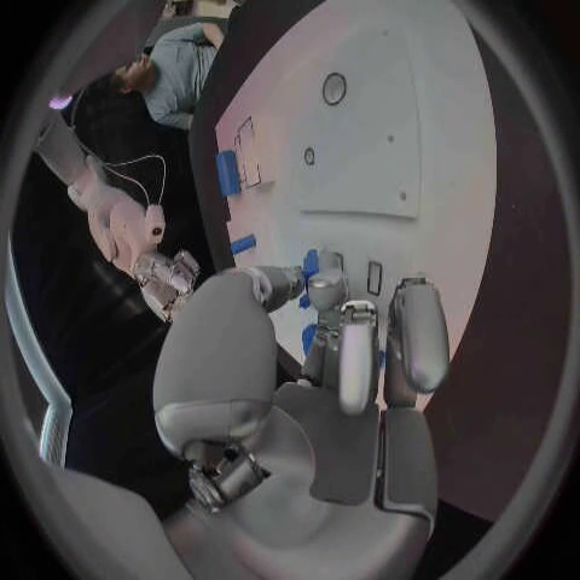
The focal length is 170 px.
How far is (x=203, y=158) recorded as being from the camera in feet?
1.17

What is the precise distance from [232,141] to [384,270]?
10.49 inches

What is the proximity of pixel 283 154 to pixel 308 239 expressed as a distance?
0.08 meters

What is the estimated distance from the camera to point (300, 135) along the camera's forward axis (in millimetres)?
124

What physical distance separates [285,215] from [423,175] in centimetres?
14.4

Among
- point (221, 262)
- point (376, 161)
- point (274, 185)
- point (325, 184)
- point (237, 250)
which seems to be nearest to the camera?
point (376, 161)

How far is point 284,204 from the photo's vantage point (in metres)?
0.18

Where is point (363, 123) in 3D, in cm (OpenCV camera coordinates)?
(4.9, -9.1, 8.3)

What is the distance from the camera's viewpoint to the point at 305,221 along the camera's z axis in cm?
16.5

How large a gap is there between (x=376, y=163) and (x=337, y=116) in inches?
1.68

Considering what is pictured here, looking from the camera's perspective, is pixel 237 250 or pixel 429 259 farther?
pixel 237 250

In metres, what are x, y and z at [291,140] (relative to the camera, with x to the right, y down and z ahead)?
(0.000, -0.115, 0.133)

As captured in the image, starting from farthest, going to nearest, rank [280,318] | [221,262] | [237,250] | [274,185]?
1. [221,262]
2. [280,318]
3. [237,250]
4. [274,185]

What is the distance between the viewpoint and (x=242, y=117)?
0.582 feet

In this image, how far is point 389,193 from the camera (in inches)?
3.57

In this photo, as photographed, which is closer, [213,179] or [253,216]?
[253,216]

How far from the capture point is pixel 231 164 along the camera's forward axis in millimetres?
217

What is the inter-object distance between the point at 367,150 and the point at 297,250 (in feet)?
0.38

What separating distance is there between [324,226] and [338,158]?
0.173 ft

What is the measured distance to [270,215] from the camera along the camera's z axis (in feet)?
0.68

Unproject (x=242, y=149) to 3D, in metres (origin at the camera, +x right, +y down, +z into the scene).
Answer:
(-0.066, -0.149, 0.180)

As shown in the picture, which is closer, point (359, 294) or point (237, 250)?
point (359, 294)

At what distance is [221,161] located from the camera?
0.21m
